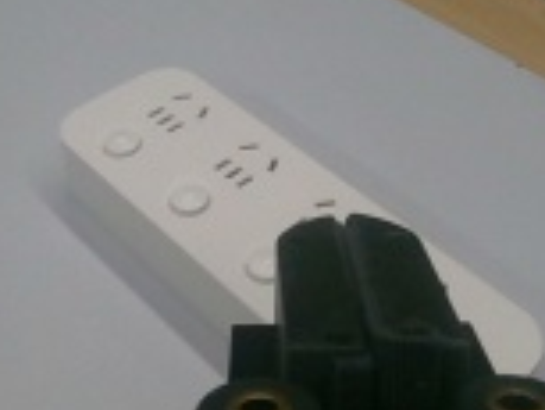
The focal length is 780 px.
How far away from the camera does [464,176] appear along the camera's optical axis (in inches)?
13.71

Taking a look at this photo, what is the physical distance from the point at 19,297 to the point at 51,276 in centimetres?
1.5

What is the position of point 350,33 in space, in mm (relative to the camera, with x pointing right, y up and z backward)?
(42, 92, -420)

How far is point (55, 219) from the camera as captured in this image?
0.32 meters

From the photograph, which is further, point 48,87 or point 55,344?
point 48,87

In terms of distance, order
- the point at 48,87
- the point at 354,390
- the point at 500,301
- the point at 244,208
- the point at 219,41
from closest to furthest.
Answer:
the point at 354,390, the point at 500,301, the point at 244,208, the point at 48,87, the point at 219,41

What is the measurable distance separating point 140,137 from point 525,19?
10.72 inches

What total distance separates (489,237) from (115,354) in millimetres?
159

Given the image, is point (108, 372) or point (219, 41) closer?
point (108, 372)

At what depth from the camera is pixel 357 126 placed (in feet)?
1.21

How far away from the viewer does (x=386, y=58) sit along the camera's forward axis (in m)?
0.41

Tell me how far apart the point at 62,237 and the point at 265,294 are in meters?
0.10

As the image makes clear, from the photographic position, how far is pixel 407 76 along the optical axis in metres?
0.40

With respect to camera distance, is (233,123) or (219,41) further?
(219,41)

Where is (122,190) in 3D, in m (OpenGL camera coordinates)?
(-0.056, 0.005, -0.290)

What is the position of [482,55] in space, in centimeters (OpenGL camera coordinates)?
(11.0, 7.8, -41.0)

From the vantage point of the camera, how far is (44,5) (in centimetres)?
43.1

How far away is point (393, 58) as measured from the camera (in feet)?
1.33

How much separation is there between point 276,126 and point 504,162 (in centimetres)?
10.6

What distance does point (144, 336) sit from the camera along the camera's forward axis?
0.929 ft

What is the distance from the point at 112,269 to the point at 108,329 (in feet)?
0.09

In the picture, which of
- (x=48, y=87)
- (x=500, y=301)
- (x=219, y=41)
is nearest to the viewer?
(x=500, y=301)

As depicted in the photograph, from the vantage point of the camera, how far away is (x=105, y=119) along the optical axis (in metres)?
0.32
